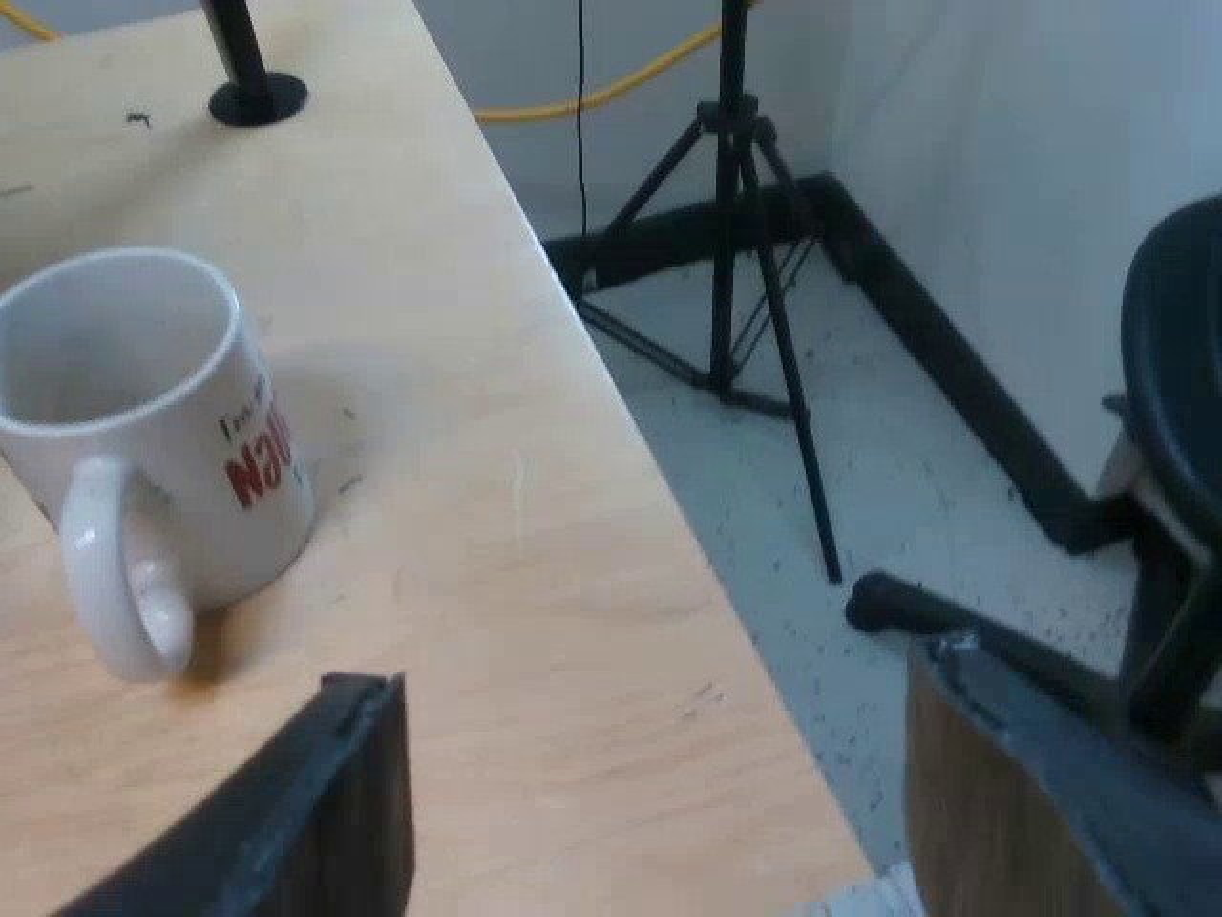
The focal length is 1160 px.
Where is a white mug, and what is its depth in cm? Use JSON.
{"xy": [146, 440], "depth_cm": 33.5}
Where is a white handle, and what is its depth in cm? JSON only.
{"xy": [142, 631], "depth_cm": 33.3}
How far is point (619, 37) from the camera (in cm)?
129.5
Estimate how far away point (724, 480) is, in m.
1.26
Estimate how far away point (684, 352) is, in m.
1.42
